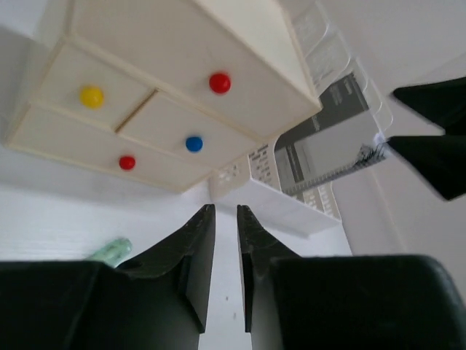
Report the vector from the camera to the blue knob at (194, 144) as three numbers in millimeters, with axes x right, y down, z forward. (-44, -39, 315)
